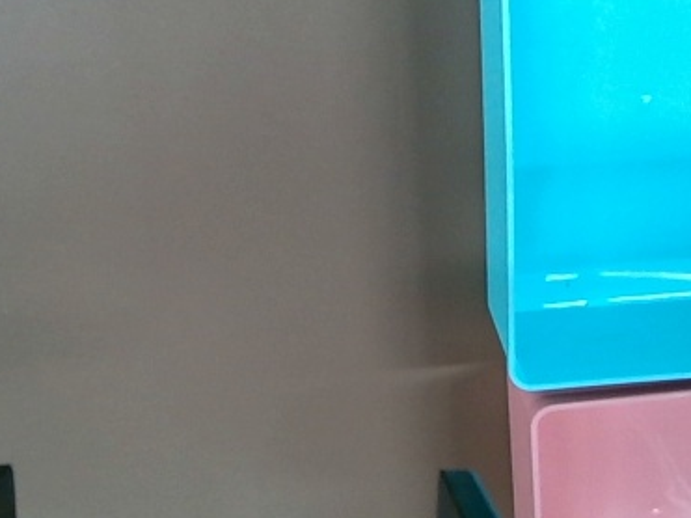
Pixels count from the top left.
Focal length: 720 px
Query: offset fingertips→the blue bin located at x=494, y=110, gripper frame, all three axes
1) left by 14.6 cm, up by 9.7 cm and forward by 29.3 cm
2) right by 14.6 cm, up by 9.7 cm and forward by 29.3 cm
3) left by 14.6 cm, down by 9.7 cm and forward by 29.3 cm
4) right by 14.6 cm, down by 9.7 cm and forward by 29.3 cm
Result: 2
